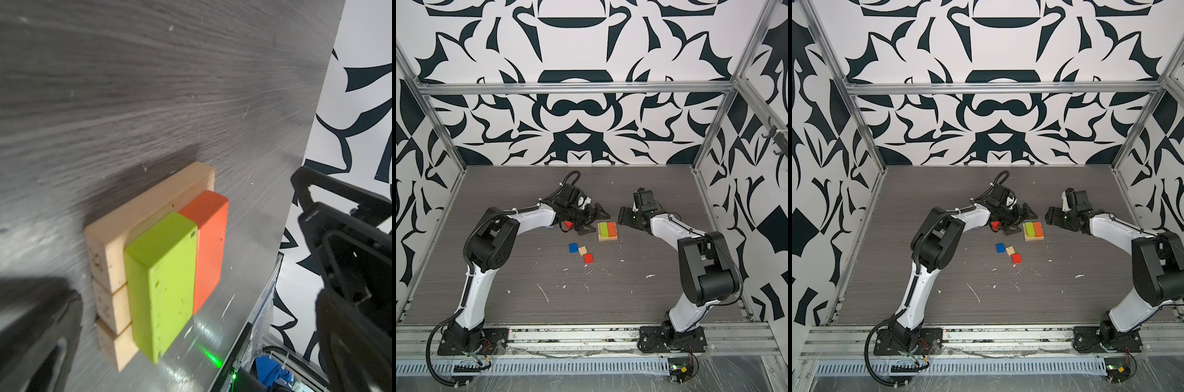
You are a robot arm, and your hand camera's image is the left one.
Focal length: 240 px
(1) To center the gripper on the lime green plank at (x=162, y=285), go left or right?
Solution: left
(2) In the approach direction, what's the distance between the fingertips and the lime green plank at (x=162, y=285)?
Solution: 0.2 inches
